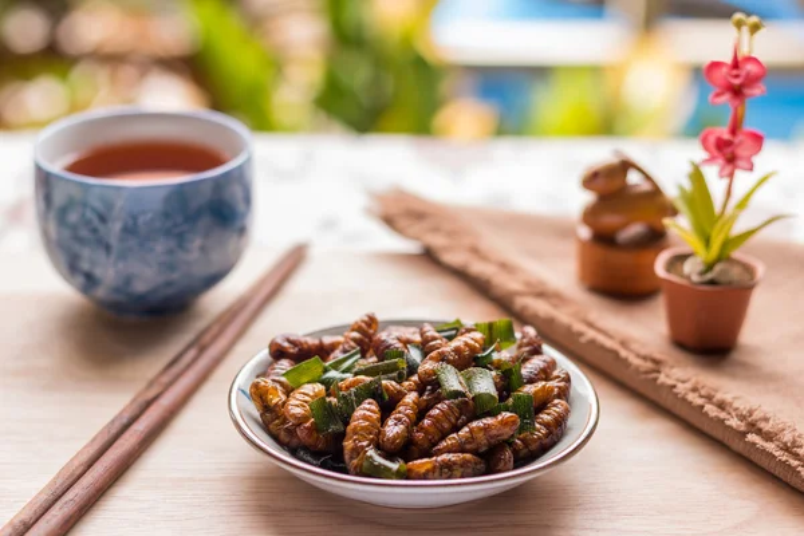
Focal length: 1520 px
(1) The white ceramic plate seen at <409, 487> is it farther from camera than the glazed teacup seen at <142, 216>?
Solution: no
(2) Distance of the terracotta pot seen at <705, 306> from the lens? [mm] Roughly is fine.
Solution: ~599 mm
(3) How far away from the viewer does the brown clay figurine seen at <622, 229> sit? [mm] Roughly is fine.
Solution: ~653 mm
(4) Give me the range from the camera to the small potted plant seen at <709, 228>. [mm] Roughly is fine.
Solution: ~602 mm
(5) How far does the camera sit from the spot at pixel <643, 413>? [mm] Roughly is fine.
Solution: ~583 mm
